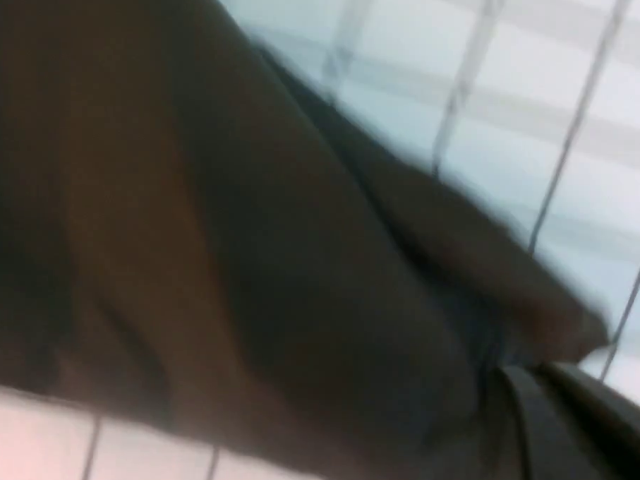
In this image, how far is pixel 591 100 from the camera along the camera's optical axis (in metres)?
0.26

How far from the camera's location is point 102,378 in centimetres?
23.3

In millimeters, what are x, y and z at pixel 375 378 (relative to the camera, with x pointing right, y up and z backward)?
(21, -52, -241)

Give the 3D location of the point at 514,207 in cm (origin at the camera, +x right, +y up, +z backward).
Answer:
(7.7, 1.3, -25.8)

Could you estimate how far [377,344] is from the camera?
9.48 inches

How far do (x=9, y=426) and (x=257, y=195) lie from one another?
0.434ft

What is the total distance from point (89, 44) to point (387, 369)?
158 millimetres

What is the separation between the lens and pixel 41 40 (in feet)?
0.71

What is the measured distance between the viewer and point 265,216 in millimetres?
234

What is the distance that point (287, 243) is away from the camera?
23.5cm

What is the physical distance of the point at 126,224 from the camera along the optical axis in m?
0.23

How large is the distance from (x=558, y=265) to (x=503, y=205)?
3.4 centimetres

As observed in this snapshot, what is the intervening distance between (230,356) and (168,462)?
0.06 m

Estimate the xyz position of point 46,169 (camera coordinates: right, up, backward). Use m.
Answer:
(-0.097, 0.025, -0.224)

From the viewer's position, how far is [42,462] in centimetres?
24.7

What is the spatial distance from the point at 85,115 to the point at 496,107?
15.4 cm

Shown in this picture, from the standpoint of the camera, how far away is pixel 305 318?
0.24 metres
